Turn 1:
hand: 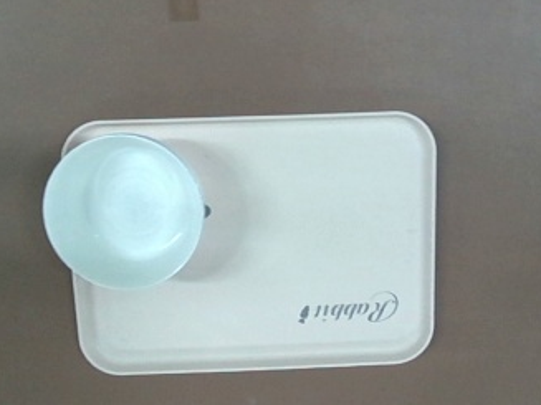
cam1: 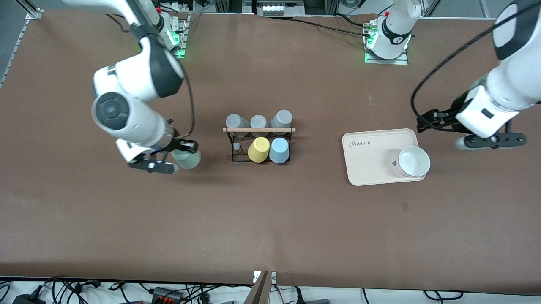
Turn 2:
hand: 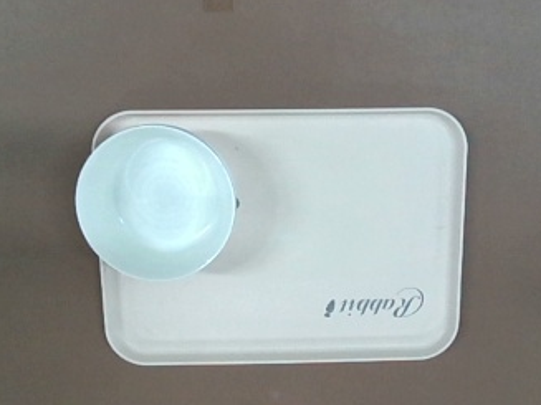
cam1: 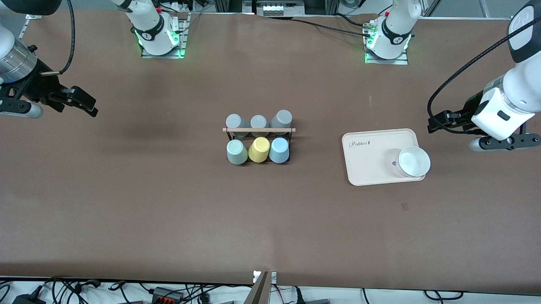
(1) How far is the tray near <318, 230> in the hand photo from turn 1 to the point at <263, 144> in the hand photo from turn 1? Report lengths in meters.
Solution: 0.087 metres
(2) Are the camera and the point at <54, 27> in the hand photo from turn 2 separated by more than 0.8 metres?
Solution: nope
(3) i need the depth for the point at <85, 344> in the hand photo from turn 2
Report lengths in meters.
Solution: 0.570 metres
